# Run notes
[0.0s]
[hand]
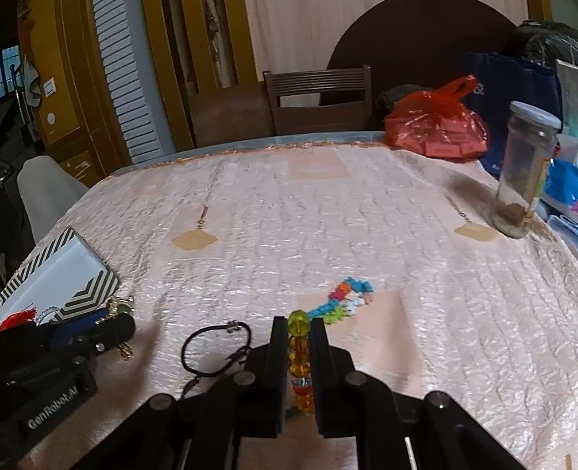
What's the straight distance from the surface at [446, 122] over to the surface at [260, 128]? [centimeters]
Approx. 75 cm
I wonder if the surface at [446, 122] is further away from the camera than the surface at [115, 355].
Yes
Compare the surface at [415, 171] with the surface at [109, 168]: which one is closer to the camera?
The surface at [415, 171]
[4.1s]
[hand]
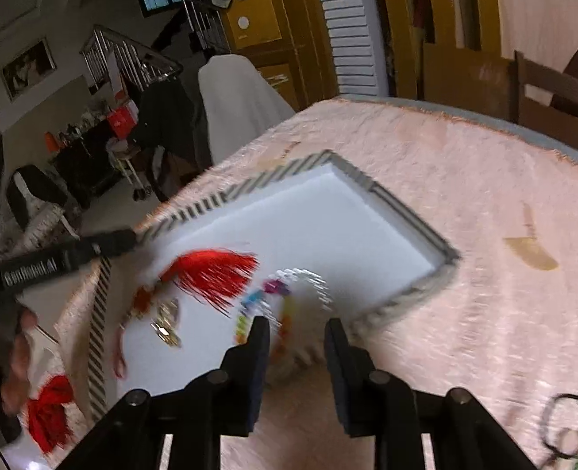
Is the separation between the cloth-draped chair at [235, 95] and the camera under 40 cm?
No
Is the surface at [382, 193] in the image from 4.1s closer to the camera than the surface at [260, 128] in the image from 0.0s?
Yes
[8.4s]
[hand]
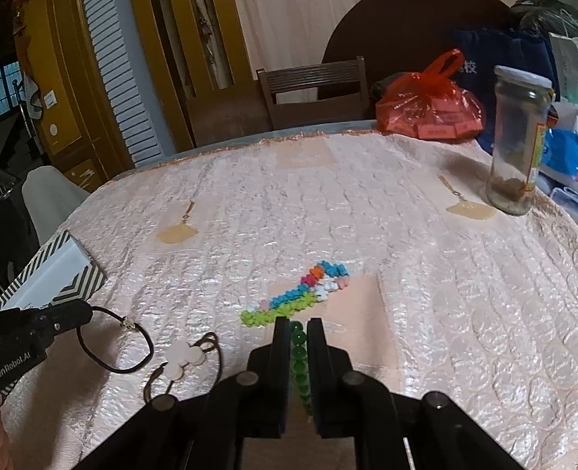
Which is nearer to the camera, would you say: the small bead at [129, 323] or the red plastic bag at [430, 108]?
The small bead
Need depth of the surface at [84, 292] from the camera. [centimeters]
Approx. 27 cm
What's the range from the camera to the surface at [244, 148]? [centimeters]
Approx. 59 cm
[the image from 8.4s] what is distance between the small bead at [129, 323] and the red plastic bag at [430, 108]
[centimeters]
Approx. 57 cm
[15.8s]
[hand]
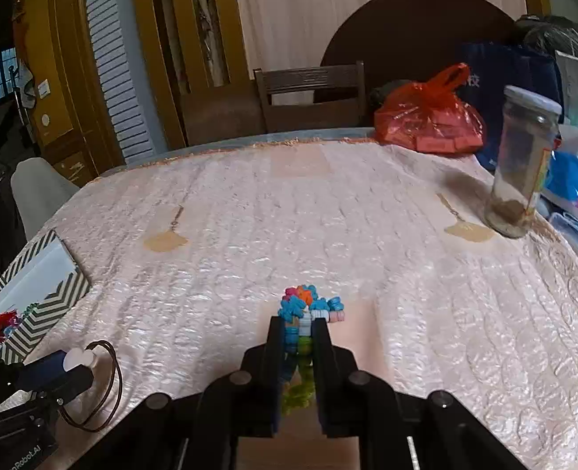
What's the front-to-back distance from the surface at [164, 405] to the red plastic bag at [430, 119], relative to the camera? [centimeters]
Approx. 36 cm
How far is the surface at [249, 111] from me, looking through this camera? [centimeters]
Approx. 97 cm
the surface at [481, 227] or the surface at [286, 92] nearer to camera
The surface at [481, 227]
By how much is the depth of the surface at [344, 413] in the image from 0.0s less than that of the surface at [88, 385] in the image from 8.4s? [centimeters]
11 cm
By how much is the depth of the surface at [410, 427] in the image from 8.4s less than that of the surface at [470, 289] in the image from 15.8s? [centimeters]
15 cm
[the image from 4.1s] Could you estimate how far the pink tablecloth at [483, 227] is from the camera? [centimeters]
Approx. 24 cm
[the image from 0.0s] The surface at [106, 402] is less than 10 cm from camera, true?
No
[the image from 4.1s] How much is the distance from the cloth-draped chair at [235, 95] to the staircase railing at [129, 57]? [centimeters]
Approx. 215 cm
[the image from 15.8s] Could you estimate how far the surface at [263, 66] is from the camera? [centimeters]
Approx. 102 cm
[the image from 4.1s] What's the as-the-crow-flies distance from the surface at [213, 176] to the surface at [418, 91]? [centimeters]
Approx. 92 cm
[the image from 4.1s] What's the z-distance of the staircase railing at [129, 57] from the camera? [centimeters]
Approx. 188 cm
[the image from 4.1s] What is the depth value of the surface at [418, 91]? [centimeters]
Approx. 89 cm
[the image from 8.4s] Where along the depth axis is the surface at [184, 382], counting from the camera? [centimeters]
Approx. 18 cm
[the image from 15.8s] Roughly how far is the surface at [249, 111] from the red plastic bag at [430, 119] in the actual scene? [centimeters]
Approx. 74 cm
